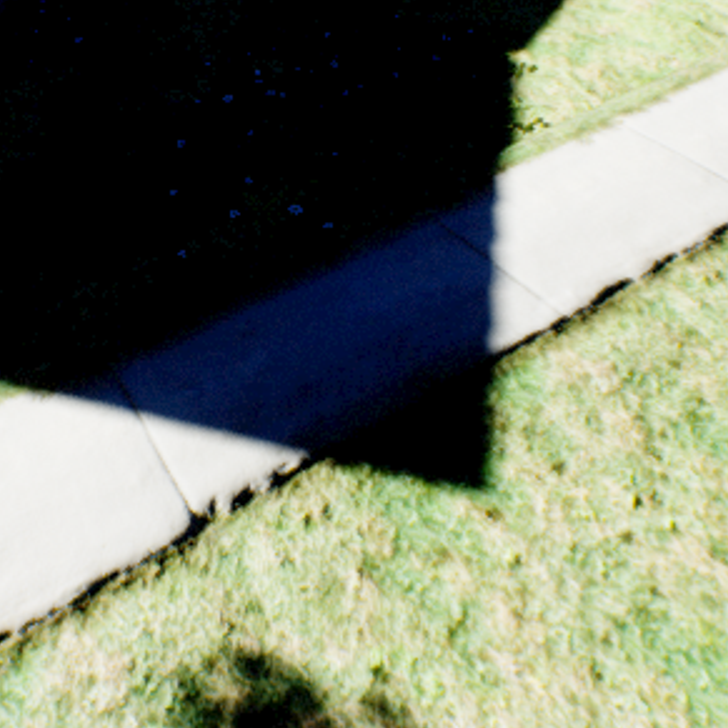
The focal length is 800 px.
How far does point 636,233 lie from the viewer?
16.6 feet

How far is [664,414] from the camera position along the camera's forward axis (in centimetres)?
416

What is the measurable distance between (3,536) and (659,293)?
3.60 metres

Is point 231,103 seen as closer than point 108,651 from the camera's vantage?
No

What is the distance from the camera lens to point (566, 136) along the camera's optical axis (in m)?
5.74

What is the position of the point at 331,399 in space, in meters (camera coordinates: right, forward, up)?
(-0.19, 4.16, -0.15)

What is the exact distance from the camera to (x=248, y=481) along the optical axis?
3830 mm

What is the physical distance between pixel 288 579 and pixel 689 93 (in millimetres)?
4797

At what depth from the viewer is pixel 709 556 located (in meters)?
3.70

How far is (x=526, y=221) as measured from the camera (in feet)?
16.8

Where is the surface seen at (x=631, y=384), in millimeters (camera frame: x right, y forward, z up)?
(1290, 4278, -50)

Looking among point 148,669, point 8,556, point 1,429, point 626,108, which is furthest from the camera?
point 626,108

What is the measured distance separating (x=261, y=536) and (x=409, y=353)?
1273 mm

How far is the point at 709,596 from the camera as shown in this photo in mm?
3590

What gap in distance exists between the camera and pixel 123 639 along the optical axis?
3.34 meters

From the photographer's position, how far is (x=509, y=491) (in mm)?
3851

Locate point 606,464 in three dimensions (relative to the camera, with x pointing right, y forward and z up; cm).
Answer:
(106, 397, -40)

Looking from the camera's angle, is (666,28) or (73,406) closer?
(73,406)

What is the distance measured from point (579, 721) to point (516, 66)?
498 cm

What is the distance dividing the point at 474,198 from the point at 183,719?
11.3ft

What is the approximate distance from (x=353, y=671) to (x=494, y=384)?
1.57m

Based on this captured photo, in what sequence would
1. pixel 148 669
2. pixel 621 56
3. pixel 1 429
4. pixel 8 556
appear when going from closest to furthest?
pixel 148 669
pixel 8 556
pixel 1 429
pixel 621 56

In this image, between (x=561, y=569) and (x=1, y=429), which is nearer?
(x=561, y=569)
